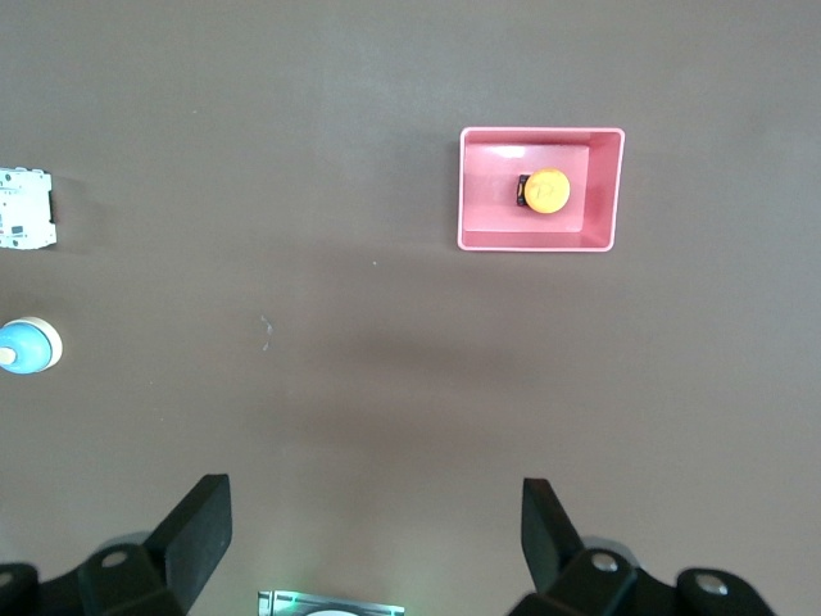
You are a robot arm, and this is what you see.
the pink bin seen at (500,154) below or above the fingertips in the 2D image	Above.
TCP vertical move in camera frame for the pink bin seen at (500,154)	Up.
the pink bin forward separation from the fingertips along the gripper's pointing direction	36 centimeters.
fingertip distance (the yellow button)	34 centimeters.
